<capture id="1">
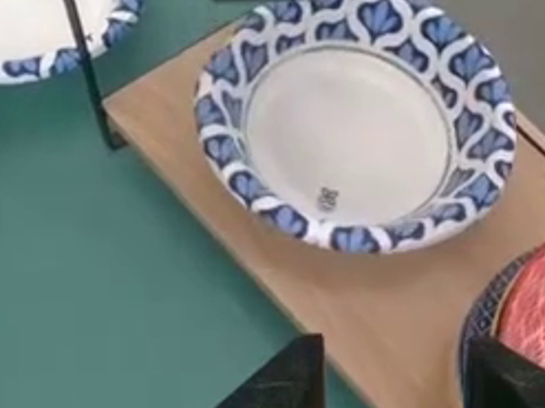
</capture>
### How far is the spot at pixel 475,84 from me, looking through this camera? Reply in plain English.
I'd say 441 mm.

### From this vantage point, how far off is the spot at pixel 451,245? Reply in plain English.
I'd say 437 mm.

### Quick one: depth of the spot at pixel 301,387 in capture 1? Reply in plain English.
The spot at pixel 301,387 in capture 1 sits about 84 mm away.

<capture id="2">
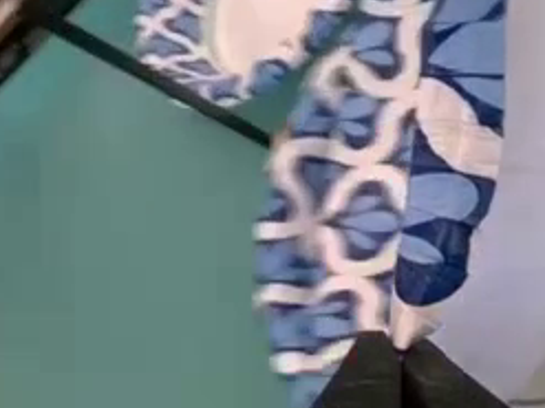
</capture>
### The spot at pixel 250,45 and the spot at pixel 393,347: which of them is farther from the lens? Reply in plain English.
The spot at pixel 250,45 is deeper.

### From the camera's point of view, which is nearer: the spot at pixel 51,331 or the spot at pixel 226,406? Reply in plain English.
The spot at pixel 226,406, I think.

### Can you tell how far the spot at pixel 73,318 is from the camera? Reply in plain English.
About 508 mm from the camera.

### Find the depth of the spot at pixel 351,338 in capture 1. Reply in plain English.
Around 407 mm.

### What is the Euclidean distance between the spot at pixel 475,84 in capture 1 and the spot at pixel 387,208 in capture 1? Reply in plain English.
It's about 97 mm.

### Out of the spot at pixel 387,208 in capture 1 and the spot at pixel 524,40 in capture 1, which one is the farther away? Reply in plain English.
It's the spot at pixel 524,40 in capture 1.

